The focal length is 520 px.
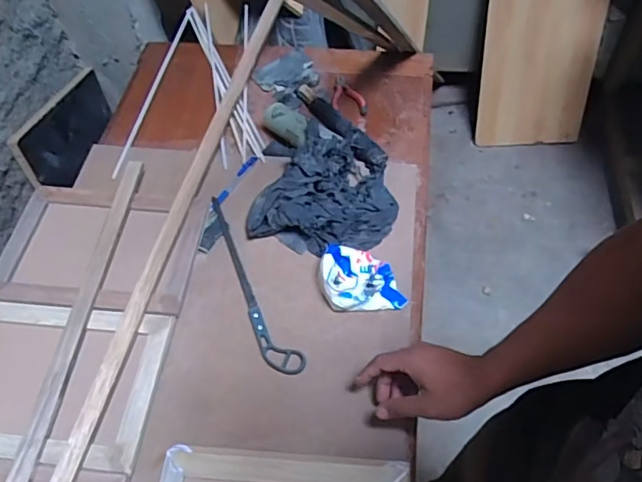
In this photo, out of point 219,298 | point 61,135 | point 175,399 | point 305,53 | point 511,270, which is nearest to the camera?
point 175,399

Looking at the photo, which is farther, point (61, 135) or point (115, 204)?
point (61, 135)

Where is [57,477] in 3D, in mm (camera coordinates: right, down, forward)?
(-313, 281, 623)

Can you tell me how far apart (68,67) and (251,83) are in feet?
1.961

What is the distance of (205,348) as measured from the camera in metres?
0.734

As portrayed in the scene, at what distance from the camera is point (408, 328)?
741mm

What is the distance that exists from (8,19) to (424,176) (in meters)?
0.954

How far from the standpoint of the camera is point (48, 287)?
77.8 centimetres

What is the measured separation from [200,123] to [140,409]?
555 mm

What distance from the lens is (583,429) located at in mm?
368

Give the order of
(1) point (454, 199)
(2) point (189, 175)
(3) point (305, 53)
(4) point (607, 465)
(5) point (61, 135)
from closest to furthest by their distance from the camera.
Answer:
(4) point (607, 465) < (2) point (189, 175) < (3) point (305, 53) < (5) point (61, 135) < (1) point (454, 199)

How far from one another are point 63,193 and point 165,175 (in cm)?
16.8

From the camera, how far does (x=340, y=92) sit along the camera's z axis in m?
1.004

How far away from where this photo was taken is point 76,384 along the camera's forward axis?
2.295 ft

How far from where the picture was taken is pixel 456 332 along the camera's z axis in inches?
61.71

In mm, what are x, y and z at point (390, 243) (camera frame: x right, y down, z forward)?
(106, 4, 800)

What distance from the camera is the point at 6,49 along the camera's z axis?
1131 mm

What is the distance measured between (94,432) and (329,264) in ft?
1.217

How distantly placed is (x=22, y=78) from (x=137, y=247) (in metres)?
0.647

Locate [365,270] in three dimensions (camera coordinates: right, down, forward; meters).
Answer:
(0.063, 0.041, 0.743)

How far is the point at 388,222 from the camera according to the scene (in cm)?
80.8

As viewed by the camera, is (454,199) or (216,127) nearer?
(216,127)
